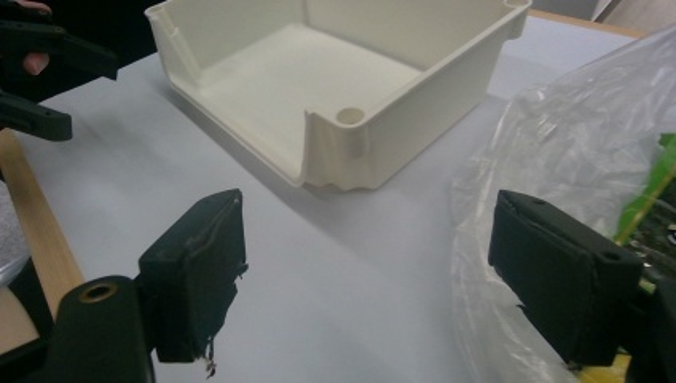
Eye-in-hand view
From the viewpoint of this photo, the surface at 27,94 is 443 mm away.
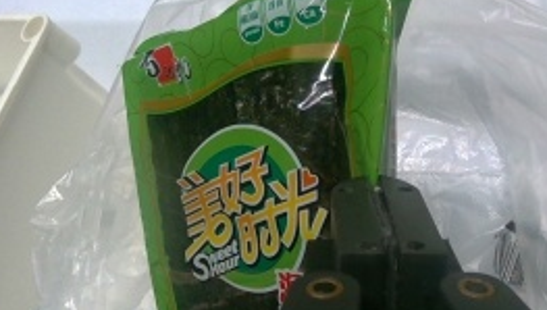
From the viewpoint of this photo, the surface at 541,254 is 175 mm away.
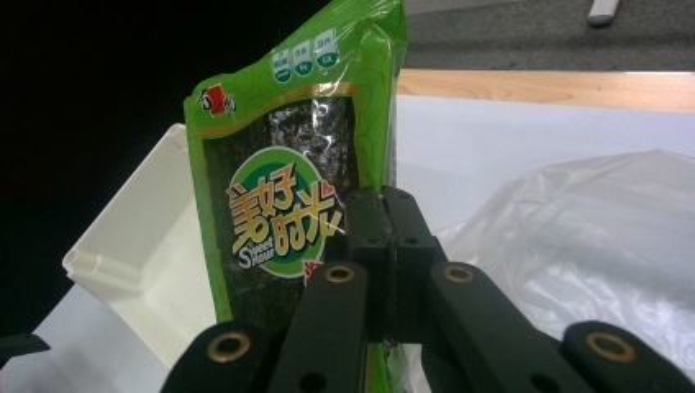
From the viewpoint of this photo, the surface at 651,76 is 316 mm away.
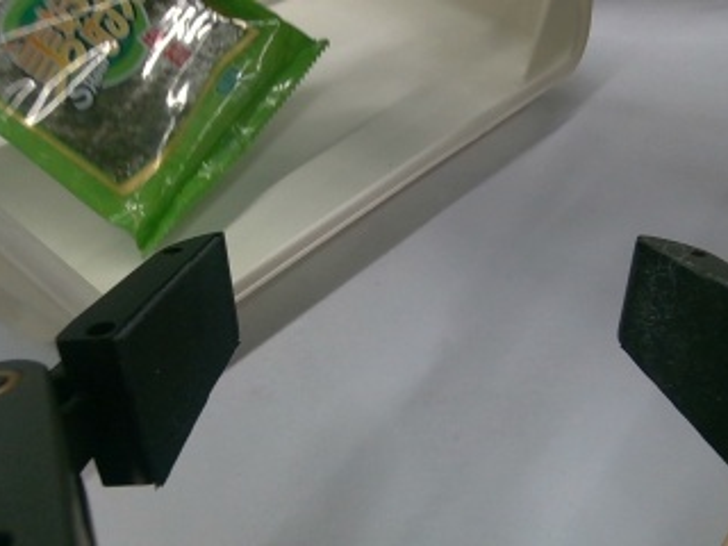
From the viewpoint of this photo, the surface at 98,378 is 71 mm away.
